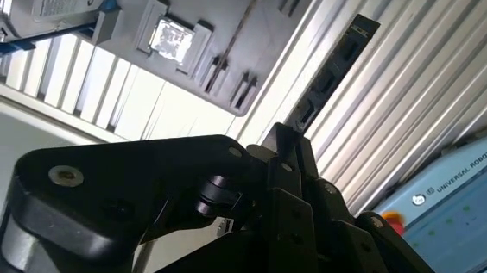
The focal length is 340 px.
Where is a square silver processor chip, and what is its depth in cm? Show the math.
Location: (171, 38)
Edges: (153, 31), (187, 48)
Span in the image = √((187 − 153)² + (48 − 31)²) = 38 px
Physical span ≈ 3.6 cm
Distance from the camera = focal length × physical span ÷ span in the image = 340 × 3.6 ÷ 38 = 32.2 cm
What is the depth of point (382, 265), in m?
0.085
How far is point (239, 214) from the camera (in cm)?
11.2
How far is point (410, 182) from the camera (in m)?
0.426
